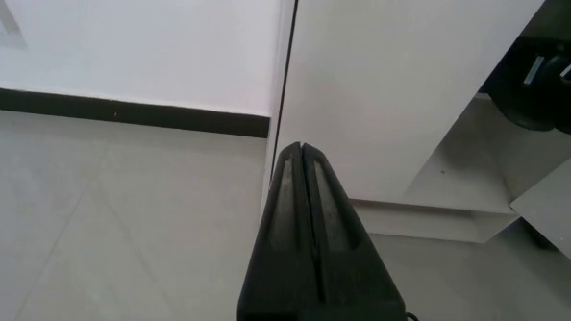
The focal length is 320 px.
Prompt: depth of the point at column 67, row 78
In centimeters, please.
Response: 75.1 cm.

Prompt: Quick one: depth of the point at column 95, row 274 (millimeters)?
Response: 596 mm.

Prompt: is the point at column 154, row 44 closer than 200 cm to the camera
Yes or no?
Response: Yes.

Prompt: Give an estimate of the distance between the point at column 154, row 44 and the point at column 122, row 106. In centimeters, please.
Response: 20.3 cm.

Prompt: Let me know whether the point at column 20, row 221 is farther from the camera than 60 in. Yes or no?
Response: No.

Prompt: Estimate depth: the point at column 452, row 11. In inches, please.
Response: 13.8 in.

